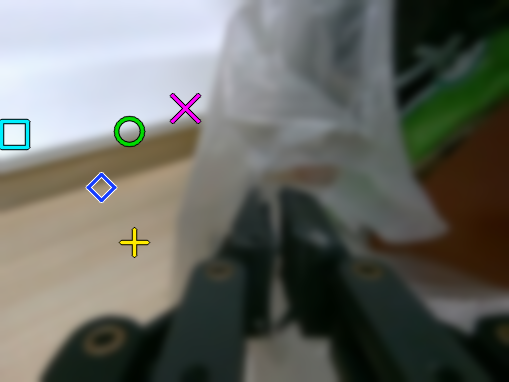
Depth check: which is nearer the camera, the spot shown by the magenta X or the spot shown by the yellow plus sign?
the spot shown by the yellow plus sign
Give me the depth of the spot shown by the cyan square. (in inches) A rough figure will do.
7 inches
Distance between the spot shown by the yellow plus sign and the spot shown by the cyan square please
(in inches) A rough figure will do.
4 inches
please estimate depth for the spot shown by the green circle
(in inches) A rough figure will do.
7 inches
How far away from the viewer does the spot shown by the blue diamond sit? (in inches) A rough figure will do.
7 inches
